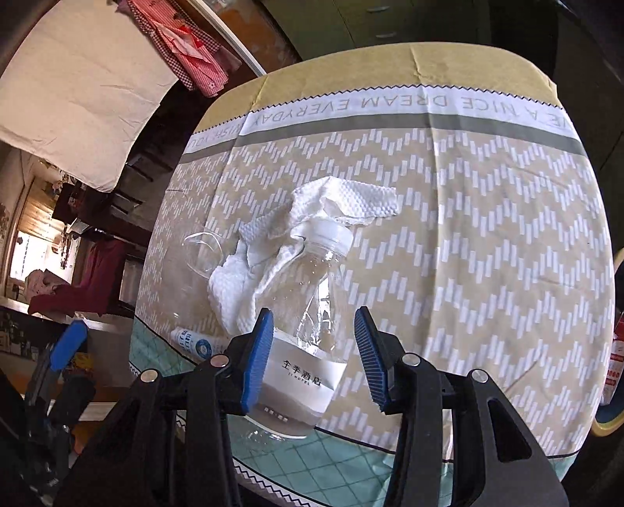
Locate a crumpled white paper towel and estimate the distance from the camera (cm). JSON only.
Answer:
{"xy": [288, 241], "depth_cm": 17.4}

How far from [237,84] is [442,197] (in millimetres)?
1374

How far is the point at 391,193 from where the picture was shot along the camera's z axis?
17.9cm

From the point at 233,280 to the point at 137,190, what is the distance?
9.820 ft

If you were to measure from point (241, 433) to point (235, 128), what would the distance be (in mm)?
393

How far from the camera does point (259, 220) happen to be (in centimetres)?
22.8

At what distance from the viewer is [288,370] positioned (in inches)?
5.81

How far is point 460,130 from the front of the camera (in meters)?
0.17

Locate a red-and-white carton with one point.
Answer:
(613, 362)

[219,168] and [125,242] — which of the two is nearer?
[219,168]

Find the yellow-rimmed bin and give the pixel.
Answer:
(608, 425)

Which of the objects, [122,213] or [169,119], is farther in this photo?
[122,213]

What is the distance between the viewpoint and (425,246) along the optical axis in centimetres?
16.1

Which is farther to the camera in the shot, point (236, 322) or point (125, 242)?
point (125, 242)

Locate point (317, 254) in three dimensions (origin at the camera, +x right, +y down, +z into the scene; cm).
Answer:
(0.5, -0.2, 16.9)

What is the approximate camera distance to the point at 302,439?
0.16m

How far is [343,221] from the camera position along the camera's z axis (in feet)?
0.62

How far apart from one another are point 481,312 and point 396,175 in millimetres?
127

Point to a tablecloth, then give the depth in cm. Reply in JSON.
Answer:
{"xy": [487, 234], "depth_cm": 14.0}

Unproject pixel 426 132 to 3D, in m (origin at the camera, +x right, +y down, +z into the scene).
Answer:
(0.107, -0.116, 0.182)

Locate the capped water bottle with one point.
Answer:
(308, 331)

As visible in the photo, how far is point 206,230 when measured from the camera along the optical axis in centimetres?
26.9
